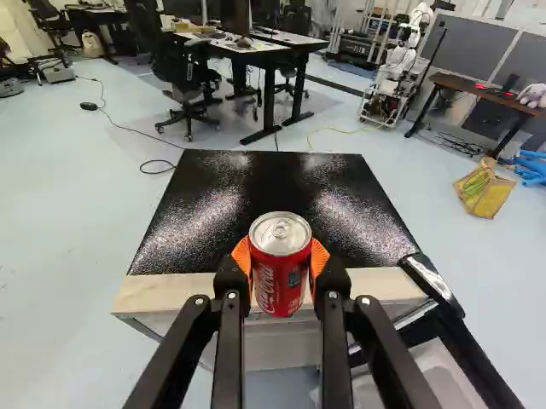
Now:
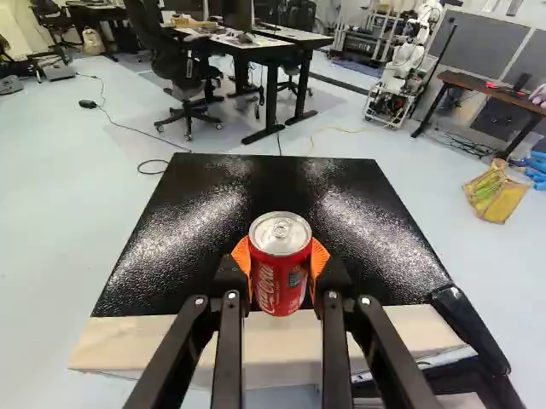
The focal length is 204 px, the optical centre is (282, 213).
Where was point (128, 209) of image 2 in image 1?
[131, 206]
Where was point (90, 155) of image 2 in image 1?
[93, 155]
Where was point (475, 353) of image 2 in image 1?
[436, 303]
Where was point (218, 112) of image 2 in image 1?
[217, 114]
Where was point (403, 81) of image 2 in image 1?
[396, 83]
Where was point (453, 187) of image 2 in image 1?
[443, 185]
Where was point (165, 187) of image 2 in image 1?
[178, 178]
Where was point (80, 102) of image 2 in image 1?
[81, 104]
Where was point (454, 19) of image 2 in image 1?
[444, 22]
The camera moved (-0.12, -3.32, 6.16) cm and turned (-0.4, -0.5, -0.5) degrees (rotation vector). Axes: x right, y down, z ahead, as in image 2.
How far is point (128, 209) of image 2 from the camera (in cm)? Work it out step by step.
In image 1: (131, 206)
Lens distortion: small
Without the rotation = (131, 206) rotated by (0.4, 0.5, 0.5) degrees = (134, 203)
Parallax in x = 134 - 128 = 6 px, too small to triangulate
Estimated depth ~ 133.5 cm
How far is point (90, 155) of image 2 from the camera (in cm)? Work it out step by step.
In image 1: (93, 155)
Lens distortion: small
Without the rotation = (93, 155) rotated by (0.4, 0.5, 0.5) degrees = (96, 152)
Parallax in x = 96 - 90 = 6 px, too small to triangulate
Estimated depth ~ 167.8 cm
